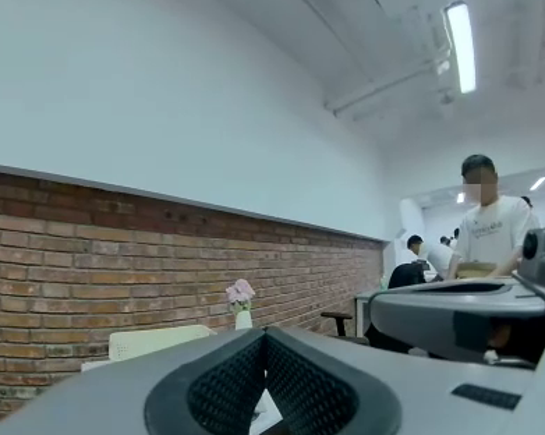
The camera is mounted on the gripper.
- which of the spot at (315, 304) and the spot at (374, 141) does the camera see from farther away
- the spot at (374, 141)
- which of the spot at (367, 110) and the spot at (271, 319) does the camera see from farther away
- the spot at (367, 110)
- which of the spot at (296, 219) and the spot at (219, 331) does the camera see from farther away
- the spot at (296, 219)
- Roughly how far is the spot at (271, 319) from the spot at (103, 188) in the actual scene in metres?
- 1.14 m
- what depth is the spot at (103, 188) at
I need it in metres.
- 0.67 m
